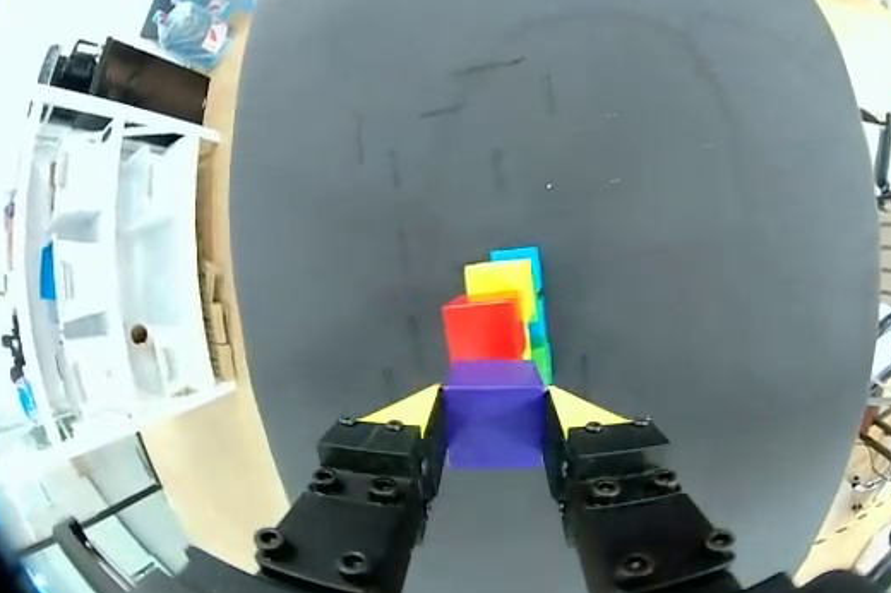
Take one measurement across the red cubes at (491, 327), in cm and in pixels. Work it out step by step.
Physical span ≈ 3.5 cm
Edge pixels: (443, 331), (524, 325)
Span in the image = √((524 − 443)² + (331 − 325)²) = 81 px
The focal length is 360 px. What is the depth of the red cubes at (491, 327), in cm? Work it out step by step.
Depth = focal length × physical span ÷ span in the image = 360 × 3.5 ÷ 81 = 15.6 cm
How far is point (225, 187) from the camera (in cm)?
115.5
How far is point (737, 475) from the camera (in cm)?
23.3
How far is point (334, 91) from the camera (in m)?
0.293
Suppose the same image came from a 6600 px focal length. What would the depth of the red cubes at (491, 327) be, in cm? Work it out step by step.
Depth = focal length × physical span ÷ span in the image = 6600 × 3.5 ÷ 81 = 285.2 cm
